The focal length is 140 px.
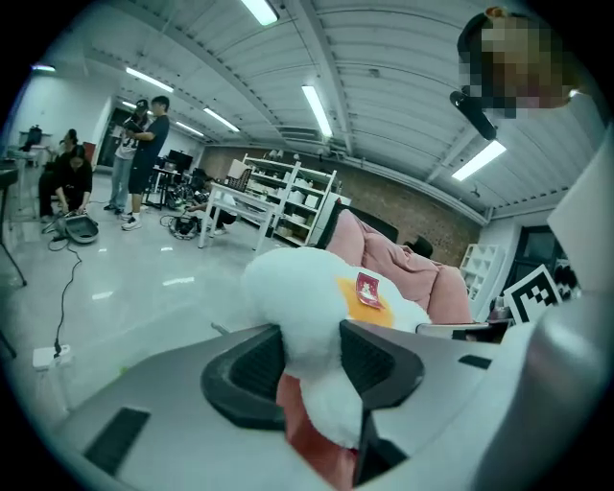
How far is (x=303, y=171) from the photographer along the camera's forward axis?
319.8 centimetres

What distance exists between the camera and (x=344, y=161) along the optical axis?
10.494ft

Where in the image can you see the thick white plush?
[312,369]

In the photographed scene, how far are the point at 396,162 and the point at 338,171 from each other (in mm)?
1440

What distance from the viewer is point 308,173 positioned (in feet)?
10.535

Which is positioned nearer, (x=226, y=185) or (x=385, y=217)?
(x=226, y=185)

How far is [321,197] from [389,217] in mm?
1663

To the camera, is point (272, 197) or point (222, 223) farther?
point (272, 197)

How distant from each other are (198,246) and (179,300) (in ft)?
3.167

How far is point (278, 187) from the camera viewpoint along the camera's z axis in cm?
372.8

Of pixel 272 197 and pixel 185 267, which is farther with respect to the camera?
pixel 272 197

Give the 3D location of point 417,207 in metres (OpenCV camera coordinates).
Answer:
(2.500, -0.948, 2.860)

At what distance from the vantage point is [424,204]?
2.796 m

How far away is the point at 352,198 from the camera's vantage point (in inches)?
133.23

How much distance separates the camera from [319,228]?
3.107 m

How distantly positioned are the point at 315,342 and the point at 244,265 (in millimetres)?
1726

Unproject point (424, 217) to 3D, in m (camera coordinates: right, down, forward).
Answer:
(2.649, -0.722, 2.820)

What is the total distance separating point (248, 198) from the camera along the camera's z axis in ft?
4.917
